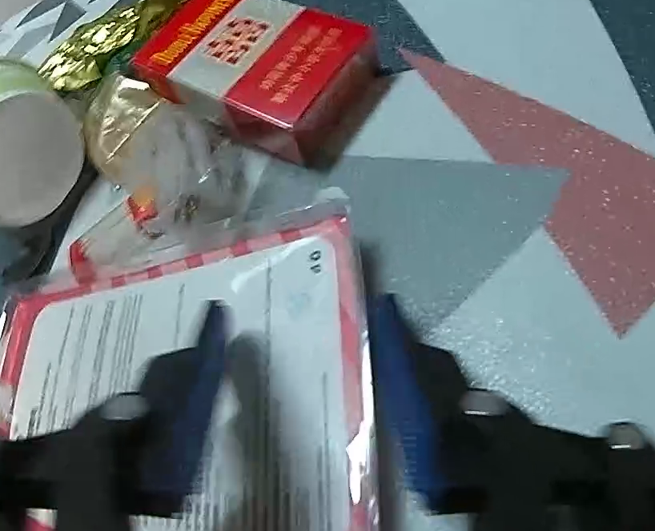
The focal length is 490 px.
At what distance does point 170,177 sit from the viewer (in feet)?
0.544

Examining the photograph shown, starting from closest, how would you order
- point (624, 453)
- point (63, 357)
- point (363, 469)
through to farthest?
point (624, 453) → point (363, 469) → point (63, 357)

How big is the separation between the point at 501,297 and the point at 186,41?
15.4 centimetres

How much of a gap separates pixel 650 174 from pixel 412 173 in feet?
0.249

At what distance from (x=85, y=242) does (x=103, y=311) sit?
0.155ft

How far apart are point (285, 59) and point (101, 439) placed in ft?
0.468

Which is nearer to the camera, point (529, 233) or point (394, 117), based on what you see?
point (529, 233)

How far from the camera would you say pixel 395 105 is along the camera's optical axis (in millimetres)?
173

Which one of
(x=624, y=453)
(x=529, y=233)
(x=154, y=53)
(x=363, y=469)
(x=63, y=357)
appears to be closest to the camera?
(x=624, y=453)

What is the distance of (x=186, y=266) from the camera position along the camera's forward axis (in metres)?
0.155

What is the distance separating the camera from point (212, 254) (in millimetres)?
153

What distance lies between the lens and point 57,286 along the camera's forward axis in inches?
7.02

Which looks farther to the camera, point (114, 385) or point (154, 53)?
point (154, 53)

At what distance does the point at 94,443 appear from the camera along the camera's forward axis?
7.0 centimetres

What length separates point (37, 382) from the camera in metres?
0.155

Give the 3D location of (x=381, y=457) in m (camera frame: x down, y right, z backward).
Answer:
(0.047, 0.013, -0.115)

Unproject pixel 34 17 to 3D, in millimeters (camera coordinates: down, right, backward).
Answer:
(-322, -397, -516)

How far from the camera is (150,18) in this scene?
25.5cm

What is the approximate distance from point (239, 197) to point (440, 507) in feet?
0.424

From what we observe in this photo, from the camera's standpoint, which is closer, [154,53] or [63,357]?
[63,357]

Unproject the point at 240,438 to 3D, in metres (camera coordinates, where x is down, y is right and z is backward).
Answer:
(0.044, -0.021, -0.118)

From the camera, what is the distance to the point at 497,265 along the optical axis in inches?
5.05

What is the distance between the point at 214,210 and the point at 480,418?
0.117 m
